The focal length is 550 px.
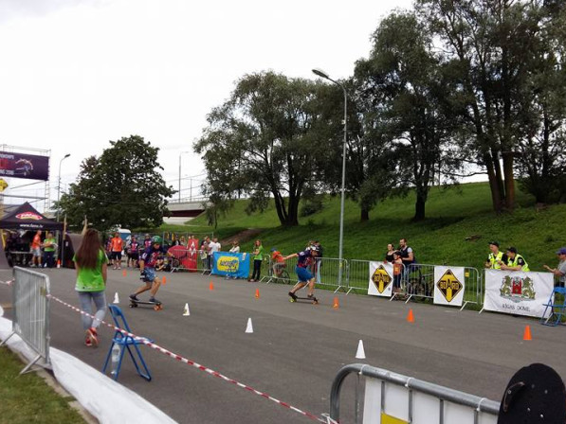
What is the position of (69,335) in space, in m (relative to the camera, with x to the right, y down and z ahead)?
(-3.65, 2.12, 9.56)

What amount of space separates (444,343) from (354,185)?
93.7 ft

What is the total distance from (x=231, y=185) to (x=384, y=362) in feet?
115

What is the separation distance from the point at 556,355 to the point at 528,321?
4.67m

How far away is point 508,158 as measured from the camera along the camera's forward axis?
29184 mm

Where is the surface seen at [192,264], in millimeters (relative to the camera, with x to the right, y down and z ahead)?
(-4814, 2821, 29522)

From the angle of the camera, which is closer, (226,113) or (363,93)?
(363,93)

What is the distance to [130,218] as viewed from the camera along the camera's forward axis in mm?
55137

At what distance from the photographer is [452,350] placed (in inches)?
355

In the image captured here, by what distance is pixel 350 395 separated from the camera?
20.2 feet

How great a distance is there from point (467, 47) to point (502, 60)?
2005 mm

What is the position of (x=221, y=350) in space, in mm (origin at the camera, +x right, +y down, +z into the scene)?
(-959, 2172, 8584)

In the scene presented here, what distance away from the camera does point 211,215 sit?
44700 mm

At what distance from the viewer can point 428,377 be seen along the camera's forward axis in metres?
7.04

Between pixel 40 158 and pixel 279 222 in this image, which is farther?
pixel 279 222

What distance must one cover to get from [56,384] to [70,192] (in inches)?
2292

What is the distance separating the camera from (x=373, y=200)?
33072 mm

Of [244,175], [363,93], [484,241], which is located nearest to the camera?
[484,241]

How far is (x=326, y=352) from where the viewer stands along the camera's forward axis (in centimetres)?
856

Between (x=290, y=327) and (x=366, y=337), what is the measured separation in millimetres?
1634

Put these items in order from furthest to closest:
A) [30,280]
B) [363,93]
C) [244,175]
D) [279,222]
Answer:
[279,222], [244,175], [363,93], [30,280]

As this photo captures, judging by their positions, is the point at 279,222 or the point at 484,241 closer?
the point at 484,241

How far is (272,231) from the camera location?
4607cm
